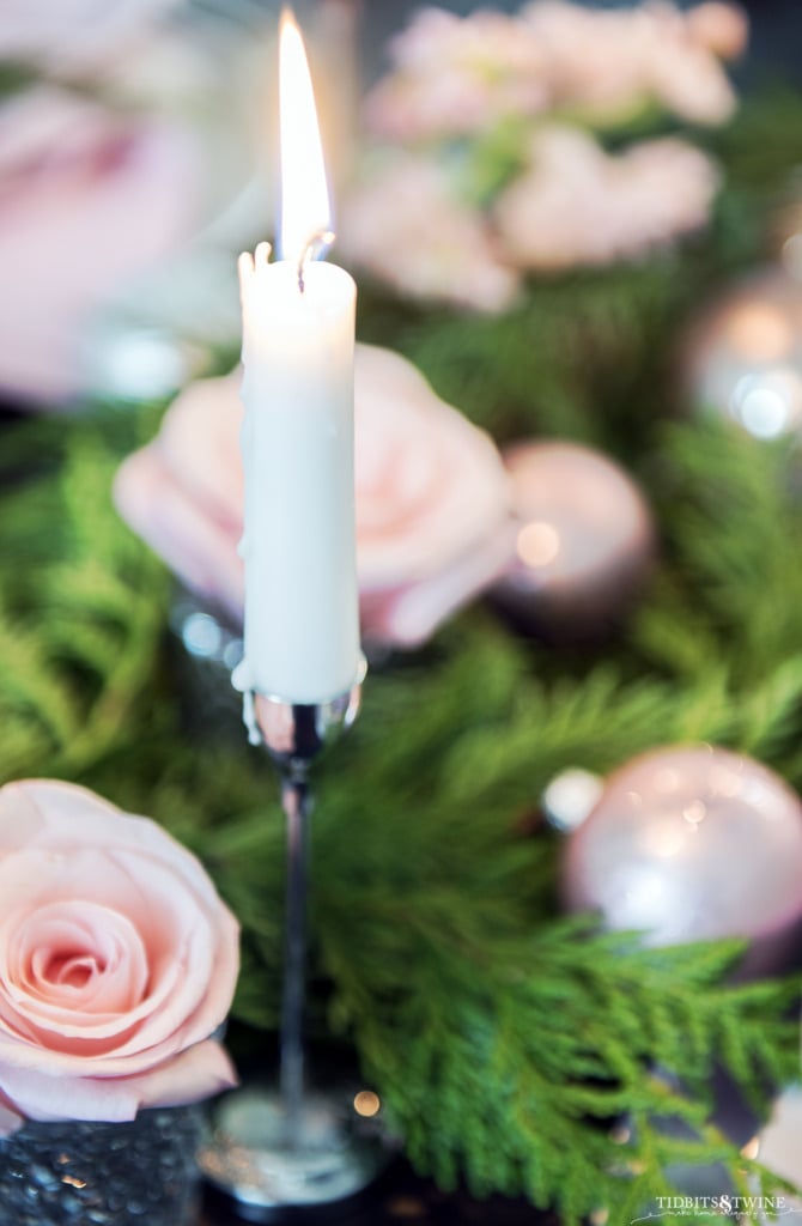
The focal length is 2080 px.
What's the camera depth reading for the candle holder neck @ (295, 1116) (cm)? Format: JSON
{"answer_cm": 44.8}
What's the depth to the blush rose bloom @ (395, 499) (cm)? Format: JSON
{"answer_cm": 46.2}
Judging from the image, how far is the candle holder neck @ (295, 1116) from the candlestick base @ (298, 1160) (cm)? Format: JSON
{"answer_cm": 1.0}
